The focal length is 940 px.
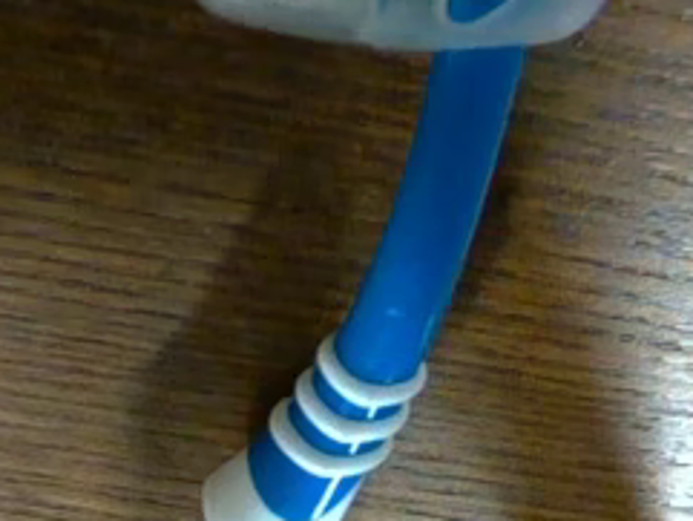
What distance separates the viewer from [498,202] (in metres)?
0.075

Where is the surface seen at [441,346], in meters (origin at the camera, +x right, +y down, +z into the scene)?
(0.008, 0.007, 0.081)

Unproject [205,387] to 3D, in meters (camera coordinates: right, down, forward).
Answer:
(-0.012, 0.011, 0.080)

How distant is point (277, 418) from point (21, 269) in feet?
0.078

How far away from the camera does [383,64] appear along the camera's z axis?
0.225 feet

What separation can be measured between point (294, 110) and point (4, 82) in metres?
0.021

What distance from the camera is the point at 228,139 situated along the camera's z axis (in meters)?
0.070

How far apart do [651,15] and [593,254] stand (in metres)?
0.019

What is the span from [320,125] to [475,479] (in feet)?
0.124

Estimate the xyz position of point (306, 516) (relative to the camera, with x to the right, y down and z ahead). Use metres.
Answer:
(-0.003, 0.021, 0.074)

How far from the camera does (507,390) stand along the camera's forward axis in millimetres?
84

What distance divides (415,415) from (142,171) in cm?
3.3

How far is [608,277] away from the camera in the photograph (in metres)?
0.080

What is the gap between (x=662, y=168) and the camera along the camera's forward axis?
76mm

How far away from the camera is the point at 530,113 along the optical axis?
0.072 meters

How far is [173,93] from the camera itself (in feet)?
0.222

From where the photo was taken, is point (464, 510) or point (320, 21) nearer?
point (320, 21)

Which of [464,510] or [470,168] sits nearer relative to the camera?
[470,168]

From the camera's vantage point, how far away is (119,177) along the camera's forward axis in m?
0.070
